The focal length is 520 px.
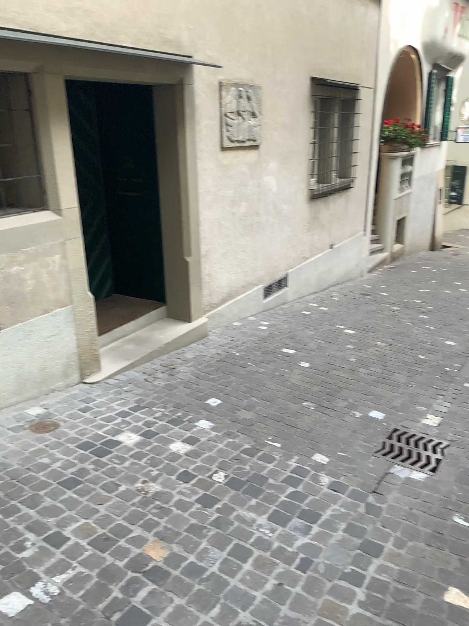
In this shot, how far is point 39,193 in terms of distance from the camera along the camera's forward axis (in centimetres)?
363

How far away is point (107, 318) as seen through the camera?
4848mm

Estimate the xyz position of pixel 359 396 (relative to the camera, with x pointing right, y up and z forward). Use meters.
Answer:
(0.97, -0.69, 4.00)

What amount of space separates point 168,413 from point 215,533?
1.24 metres

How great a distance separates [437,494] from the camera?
9.09ft

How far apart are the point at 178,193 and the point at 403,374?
2.55 metres

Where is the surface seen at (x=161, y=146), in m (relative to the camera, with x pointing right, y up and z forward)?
(-0.66, 1.44, 4.71)

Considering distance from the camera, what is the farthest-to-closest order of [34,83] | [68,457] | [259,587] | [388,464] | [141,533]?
1. [34,83]
2. [388,464]
3. [68,457]
4. [141,533]
5. [259,587]

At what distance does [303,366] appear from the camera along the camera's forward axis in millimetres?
4512

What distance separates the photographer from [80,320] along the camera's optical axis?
3.77 meters

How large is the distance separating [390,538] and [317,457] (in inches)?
28.9

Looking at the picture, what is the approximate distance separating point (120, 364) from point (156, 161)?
1.93m

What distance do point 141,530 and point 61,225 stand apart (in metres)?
2.08

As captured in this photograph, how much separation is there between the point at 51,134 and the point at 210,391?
208 centimetres

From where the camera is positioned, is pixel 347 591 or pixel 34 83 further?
pixel 34 83

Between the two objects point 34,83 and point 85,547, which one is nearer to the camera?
point 85,547

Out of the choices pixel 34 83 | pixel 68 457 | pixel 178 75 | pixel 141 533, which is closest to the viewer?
pixel 141 533

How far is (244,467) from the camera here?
114 inches

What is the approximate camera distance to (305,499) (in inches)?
104

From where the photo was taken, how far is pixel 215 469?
283 cm

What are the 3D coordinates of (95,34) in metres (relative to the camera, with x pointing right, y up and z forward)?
(-0.94, 1.85, 3.53)

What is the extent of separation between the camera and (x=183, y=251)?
4844 millimetres
